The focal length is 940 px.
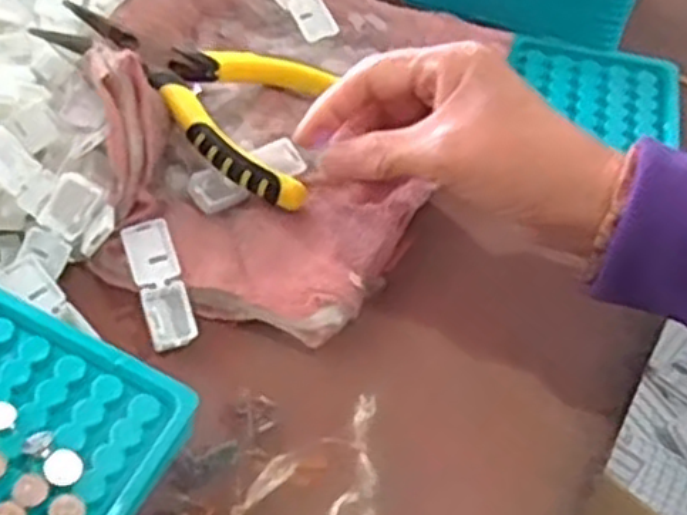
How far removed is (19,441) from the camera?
32.6 cm

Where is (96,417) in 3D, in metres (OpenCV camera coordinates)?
(-0.089, 0.058, 0.338)

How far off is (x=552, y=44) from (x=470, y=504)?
11.61 inches

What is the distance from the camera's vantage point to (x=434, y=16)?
1.756ft

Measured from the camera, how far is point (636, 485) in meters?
1.155

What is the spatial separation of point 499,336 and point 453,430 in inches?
2.22

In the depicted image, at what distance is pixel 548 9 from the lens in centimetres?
54.0

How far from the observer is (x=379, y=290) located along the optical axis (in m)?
0.422

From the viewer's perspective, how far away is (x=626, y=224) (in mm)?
350

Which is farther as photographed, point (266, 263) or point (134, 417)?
point (266, 263)

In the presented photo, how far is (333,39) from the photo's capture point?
52.6 cm

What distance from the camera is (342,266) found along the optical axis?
412 mm

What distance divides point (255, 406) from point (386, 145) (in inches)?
4.58

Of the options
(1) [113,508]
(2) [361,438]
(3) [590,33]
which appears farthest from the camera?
(3) [590,33]

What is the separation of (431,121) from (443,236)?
79mm

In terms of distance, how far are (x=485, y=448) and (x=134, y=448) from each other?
13.6 cm

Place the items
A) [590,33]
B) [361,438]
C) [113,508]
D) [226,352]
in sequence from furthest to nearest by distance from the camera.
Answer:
[590,33] → [226,352] → [361,438] → [113,508]

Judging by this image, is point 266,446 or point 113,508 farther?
point 266,446

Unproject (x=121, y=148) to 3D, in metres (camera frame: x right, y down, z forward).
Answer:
(-0.092, -0.045, 0.390)

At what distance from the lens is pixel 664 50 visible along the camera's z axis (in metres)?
0.576

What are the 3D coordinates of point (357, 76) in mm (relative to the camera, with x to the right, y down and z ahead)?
(6, -75, 391)

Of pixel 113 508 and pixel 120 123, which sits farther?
pixel 120 123

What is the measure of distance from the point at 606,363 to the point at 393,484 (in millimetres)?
119
